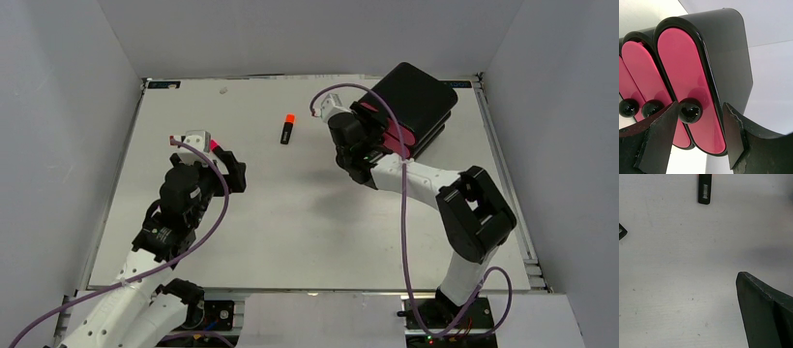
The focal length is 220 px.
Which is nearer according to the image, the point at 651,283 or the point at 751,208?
the point at 651,283

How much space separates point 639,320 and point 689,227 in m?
0.184

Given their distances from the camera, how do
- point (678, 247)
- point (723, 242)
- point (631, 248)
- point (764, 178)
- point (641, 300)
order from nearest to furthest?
point (641, 300) < point (631, 248) < point (678, 247) < point (723, 242) < point (764, 178)

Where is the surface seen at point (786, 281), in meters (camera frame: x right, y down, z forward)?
(0.148, 0.038, 0.429)

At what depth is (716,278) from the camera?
38.8 centimetres

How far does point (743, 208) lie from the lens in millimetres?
462

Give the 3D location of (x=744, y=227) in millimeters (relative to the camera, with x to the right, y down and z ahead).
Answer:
(74, -67, 445)

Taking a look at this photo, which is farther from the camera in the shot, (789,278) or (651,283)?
(789,278)

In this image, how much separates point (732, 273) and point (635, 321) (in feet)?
0.597

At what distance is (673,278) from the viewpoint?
1.199 ft

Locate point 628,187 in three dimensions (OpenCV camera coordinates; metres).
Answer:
(-0.146, -0.139, 0.400)

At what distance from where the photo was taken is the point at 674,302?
352mm

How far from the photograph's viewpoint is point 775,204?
49.1 centimetres

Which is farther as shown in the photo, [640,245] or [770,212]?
[770,212]

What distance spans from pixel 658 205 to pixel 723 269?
6.59 inches

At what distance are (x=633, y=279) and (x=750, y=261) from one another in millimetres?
213

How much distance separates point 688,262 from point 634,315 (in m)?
0.122

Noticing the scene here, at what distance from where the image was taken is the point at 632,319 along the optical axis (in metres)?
0.324

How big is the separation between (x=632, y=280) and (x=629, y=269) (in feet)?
0.064

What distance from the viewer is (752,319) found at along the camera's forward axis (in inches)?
4.77

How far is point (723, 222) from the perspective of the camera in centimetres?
43.5

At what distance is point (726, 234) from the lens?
42.7 centimetres

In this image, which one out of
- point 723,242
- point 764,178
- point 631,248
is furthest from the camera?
point 764,178
